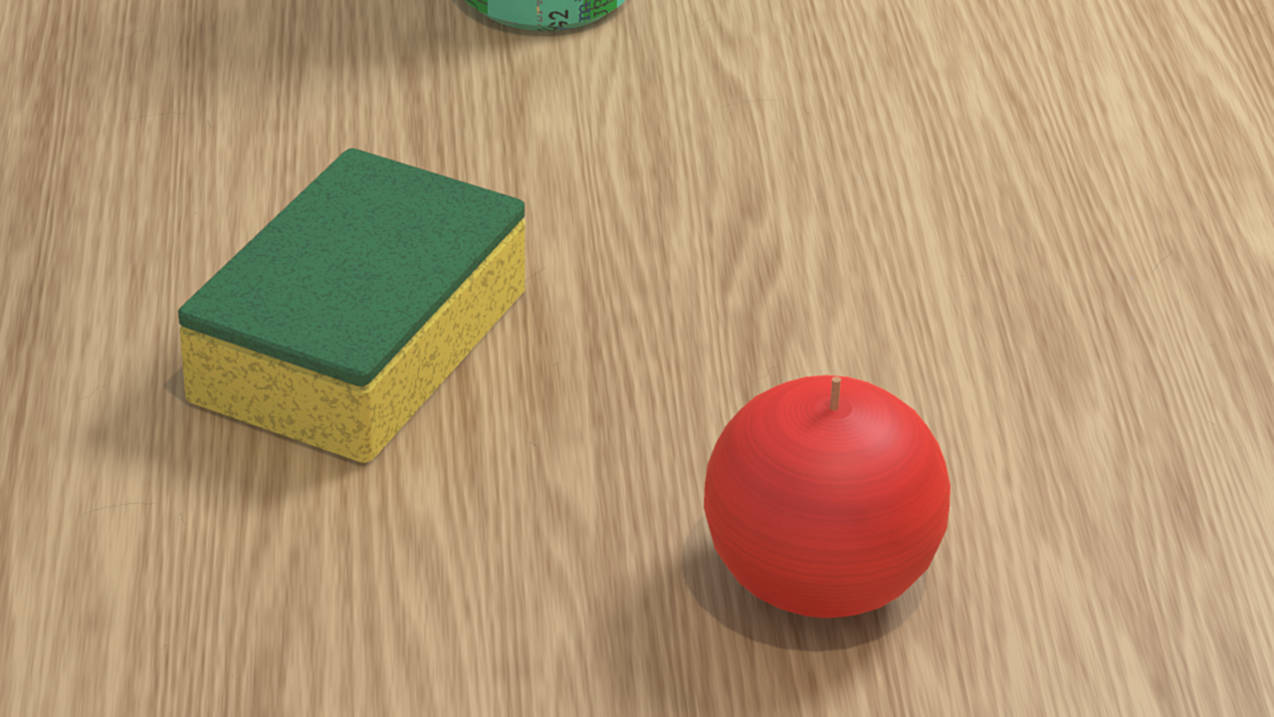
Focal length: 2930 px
### I need to know: is the sponge located at (353, 303) over 120 centimeters from the camera? Answer in JSON.
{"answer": false}

### How far away does the spot at pixel (499, 305) sit from the point where this was shot, in centimetres? Answer in JSON.
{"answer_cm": 95.0}

### What depth would a depth sensor at the camera report for the spot at pixel (719, 170), in centimetres? Answer in JSON.
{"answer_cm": 102.8}

### How far is the spot at pixel (776, 525) from where the picture was taken, in centimetres? Answer in JSON.
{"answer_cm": 80.9}

### Depth reading at the spot at pixel (323, 399), in centimetres? Answer in JSON.
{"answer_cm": 88.7}

### Give me the depth of the spot at pixel (671, 233). Report lengths in centimetres. Answer in JSON.
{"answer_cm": 99.7}

### Along the viewing direction, how far away is the spot at pixel (548, 475), in centimetres? Answer in JSON.
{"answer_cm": 89.5}

### What is the distance between the spot at pixel (323, 399) and the sponge located at (353, 303), measured point to point, in centimetres? Answer in JSON.
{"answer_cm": 3.4}

